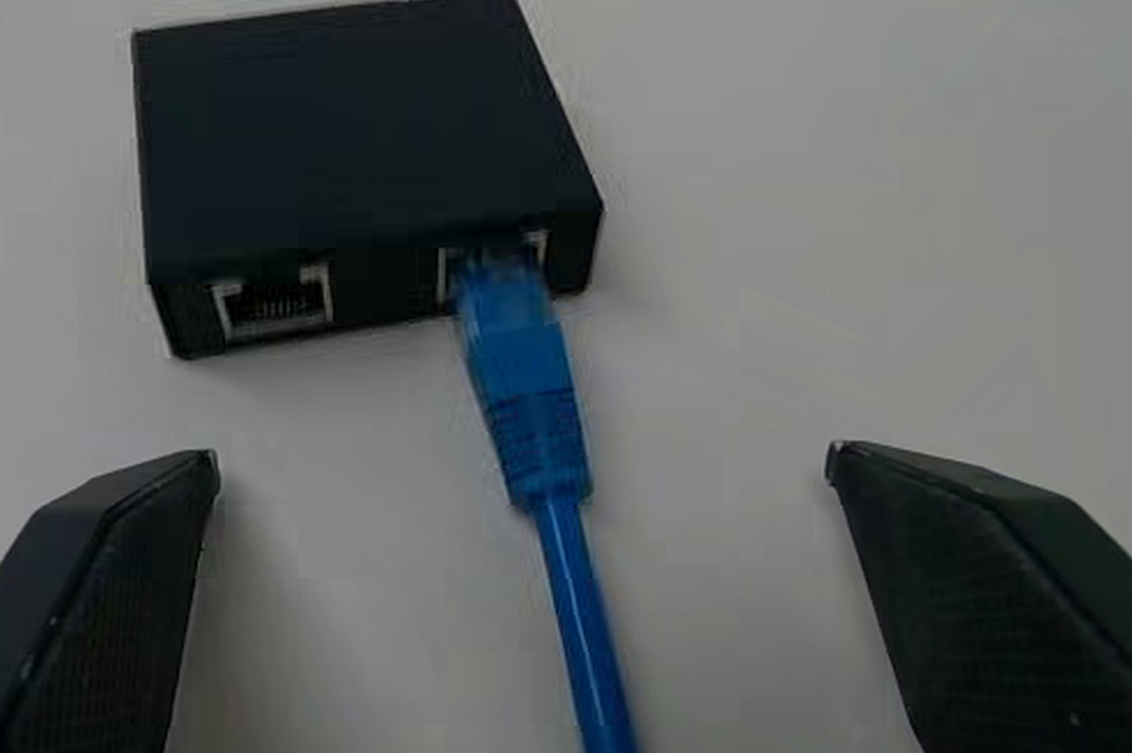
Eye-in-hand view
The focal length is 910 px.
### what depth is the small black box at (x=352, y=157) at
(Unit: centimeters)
Around 11.7 cm.

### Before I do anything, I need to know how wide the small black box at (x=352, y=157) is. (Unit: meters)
The small black box at (x=352, y=157): about 0.057 m.

